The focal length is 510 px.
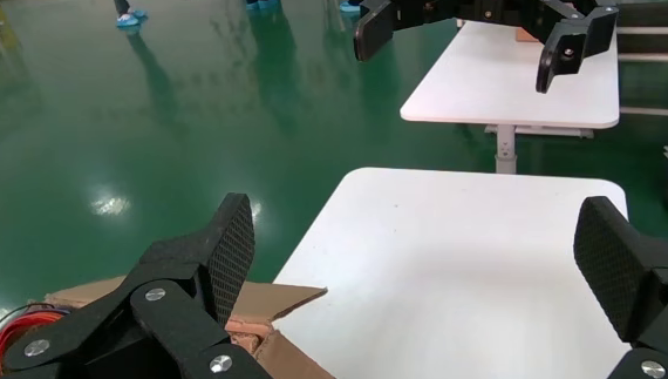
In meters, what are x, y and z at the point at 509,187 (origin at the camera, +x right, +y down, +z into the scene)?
(0.359, -0.005, 1.014)

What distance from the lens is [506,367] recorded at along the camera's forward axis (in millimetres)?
686

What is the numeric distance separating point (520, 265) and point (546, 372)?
0.207 m

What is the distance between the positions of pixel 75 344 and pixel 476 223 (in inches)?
35.27

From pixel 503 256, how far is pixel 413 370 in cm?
27.1

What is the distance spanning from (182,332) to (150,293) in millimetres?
17

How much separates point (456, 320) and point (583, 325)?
18.5cm

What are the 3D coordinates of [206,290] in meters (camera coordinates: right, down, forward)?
(-0.030, 0.024, 0.126)

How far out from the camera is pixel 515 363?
2.255 feet

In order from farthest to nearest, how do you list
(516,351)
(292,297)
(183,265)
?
(516,351)
(292,297)
(183,265)

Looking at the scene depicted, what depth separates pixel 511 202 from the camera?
97.0 centimetres

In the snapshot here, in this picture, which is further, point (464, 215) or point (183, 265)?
point (464, 215)

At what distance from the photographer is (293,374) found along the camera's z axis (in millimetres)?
433

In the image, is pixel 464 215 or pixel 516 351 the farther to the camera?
pixel 464 215

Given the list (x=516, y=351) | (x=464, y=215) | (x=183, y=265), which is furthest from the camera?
(x=464, y=215)

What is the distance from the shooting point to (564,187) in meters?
0.982

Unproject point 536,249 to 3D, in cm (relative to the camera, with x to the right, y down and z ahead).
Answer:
(35.2, 10.4, 85.7)

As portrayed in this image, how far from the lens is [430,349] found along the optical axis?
2.407 feet

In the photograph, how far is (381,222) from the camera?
99.0 centimetres

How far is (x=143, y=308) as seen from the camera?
0.349 ft

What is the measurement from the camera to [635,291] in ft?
0.377

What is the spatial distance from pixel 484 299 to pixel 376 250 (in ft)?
0.721

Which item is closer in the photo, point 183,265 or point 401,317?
point 183,265
